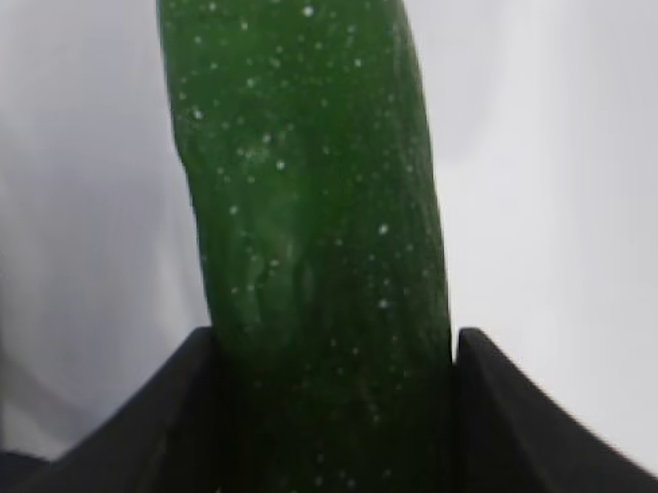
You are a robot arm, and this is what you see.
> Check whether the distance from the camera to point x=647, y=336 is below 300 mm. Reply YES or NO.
YES
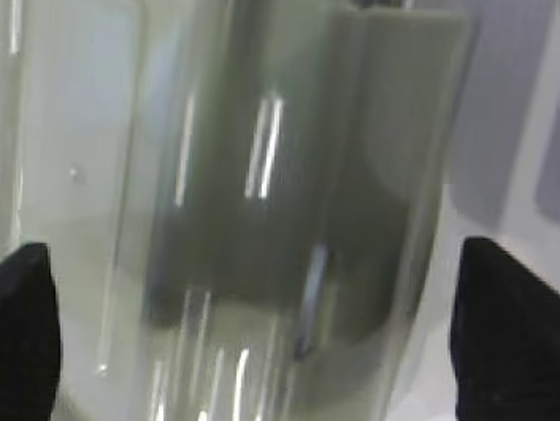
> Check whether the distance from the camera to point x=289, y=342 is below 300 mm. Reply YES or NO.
YES
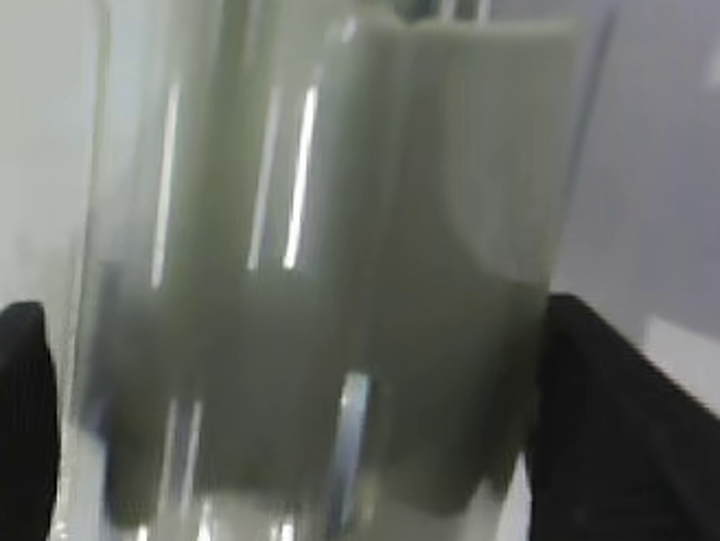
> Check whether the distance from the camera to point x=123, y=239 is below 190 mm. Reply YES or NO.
YES
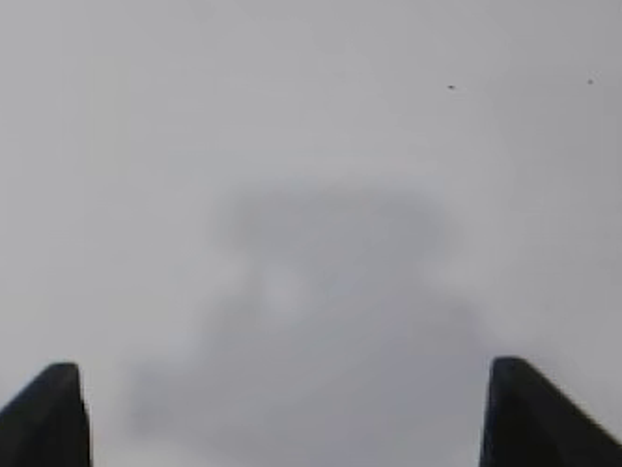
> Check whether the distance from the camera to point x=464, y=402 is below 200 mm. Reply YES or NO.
NO
